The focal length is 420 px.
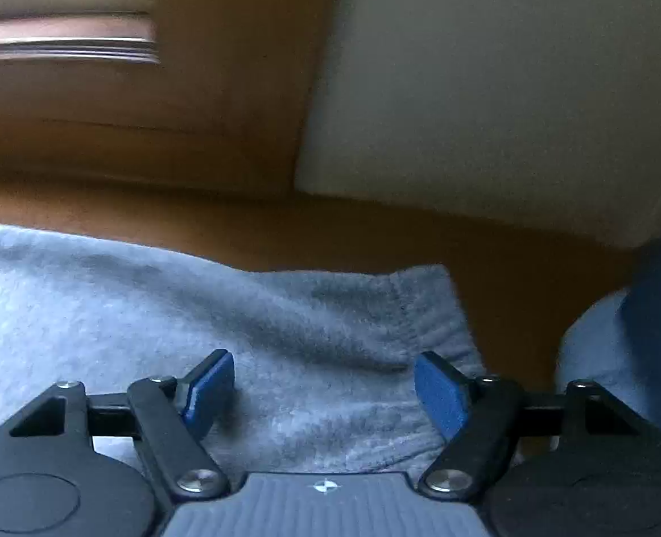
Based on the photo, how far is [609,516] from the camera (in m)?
0.04

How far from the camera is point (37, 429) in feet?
0.23

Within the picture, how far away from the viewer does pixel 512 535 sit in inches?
1.77

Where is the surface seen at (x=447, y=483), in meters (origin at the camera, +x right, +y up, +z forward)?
(0.018, -0.034, 0.058)

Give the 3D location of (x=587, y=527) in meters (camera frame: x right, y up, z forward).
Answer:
(0.036, -0.037, 0.043)

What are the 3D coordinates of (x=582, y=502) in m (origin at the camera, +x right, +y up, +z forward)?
(0.037, -0.035, 0.048)

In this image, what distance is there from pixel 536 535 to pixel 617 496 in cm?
1.7

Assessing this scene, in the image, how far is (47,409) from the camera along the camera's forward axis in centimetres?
7.5

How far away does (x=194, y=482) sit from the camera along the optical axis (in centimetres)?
5.8

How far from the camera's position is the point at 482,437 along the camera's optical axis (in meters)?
0.07

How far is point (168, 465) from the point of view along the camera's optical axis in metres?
0.06

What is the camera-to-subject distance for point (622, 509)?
0.146 feet

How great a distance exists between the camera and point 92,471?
56 millimetres
